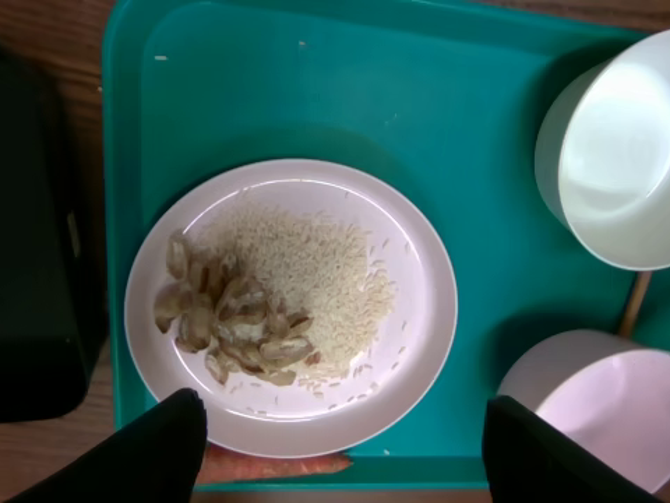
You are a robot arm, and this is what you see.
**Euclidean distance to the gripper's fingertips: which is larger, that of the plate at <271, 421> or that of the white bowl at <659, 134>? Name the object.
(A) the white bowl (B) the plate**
A

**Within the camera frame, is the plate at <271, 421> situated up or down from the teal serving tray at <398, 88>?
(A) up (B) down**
B

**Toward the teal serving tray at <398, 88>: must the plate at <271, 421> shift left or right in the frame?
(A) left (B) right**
B

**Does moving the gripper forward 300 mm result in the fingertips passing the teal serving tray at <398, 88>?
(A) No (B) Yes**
B

